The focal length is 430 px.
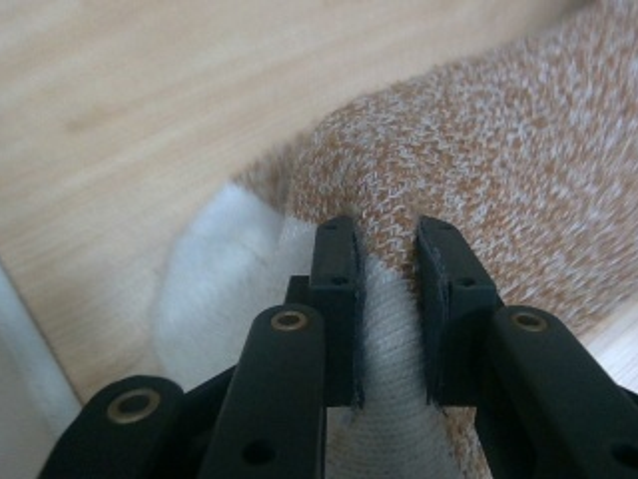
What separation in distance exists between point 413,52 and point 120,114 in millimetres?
116

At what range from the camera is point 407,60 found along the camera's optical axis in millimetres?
169

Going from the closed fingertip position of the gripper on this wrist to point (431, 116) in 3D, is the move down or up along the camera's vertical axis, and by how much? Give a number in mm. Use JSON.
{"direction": "up", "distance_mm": 43}

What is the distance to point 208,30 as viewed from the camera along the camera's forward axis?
0.18 meters

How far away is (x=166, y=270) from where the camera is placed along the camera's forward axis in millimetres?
148

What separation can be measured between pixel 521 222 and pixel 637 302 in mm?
46

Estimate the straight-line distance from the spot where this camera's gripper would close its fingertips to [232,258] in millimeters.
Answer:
53

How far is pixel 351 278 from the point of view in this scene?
8.0cm

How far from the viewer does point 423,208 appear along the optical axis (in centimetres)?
10.5

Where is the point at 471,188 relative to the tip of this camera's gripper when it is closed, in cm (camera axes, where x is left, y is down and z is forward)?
(-2.5, -2.1, 0.1)

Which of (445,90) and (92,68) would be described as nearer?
(445,90)

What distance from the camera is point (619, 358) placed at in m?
0.12

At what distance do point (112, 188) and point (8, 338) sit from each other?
0.06 m

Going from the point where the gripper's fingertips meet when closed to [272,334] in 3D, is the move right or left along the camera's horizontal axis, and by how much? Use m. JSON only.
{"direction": "left", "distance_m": 0.023}

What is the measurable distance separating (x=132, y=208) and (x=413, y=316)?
4.33 inches

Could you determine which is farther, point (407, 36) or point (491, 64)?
point (407, 36)

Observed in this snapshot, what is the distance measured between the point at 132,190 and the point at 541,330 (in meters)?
0.14

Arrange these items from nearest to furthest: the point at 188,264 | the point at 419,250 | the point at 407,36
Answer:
the point at 419,250
the point at 188,264
the point at 407,36

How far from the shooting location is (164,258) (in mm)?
149

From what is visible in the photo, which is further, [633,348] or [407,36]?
[407,36]

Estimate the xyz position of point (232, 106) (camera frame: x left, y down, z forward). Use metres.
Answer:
(0.033, -0.050, 0.166)

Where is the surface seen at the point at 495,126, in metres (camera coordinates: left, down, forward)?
(-0.051, -0.033, 0.123)

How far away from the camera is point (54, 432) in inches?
5.11

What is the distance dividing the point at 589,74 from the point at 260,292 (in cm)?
12.4

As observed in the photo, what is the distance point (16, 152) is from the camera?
165 millimetres

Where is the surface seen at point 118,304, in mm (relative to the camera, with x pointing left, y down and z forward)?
(65, 21, 145)

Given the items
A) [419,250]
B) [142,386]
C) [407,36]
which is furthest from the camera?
[407,36]
